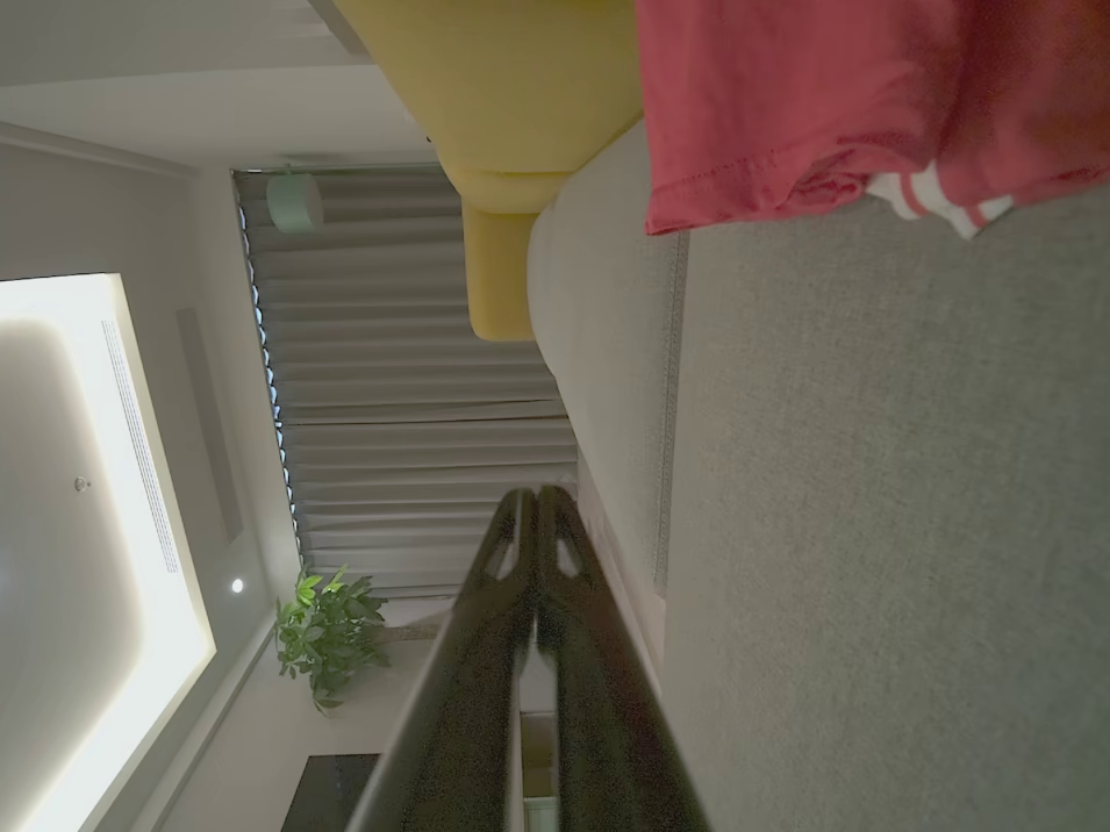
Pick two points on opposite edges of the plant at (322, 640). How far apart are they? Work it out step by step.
Physical size ≈ 58.5 cm
Endpoints: (277, 646), (376, 634)
Size in the image = √((376 − 277)² + (646 − 634)²) = 100 px
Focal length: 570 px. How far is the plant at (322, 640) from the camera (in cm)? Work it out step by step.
Depth = focal length × physical size ÷ size in the image = 570 × 58.5 ÷ 100 = 333.4 cm
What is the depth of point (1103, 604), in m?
0.11
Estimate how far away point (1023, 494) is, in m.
0.12
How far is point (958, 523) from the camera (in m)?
0.14
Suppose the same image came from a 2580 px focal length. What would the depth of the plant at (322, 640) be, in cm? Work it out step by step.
Depth = focal length × physical size ÷ size in the image = 2580 × 58.5 ÷ 100 = 1509.3 cm
